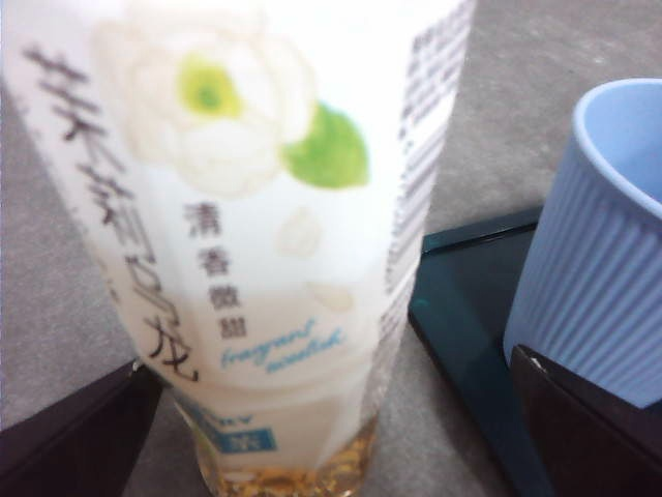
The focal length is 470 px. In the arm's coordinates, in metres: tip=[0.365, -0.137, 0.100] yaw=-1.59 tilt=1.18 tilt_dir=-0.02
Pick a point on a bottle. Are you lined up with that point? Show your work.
Bottle: pixel (260, 238)
Where the gripper would land if lowered straight down: (341, 474)
Offset right in the image: about -0.012 m
Offset up in the image: about -0.025 m, ignoring height (the point only appears above the landing spot because of the viewpoint)
Image right, in the arm's axes = (cos(yaw), sin(yaw)) = (cos(-1.59), sin(-1.59)) = (-0.019, -1.000)
Image up, in the arm's axes = (-sin(yaw), cos(yaw)) = (1.000, -0.019)
Move = offset right * image right + offset up * image up = -0.012 * (-0.019, -1.000) + (-0.025) * (1.000, -0.019) = (-0.025, 0.012) m
Goal = tip + move = (0.365, -0.137) + (-0.025, 0.012) = (0.340, -0.125) m
Length of the move = sqrt((-0.025)^2 + 0.012^2) = 0.028 m
Lined up (within 0.02 m)? 0.028 >= 0.02, so no
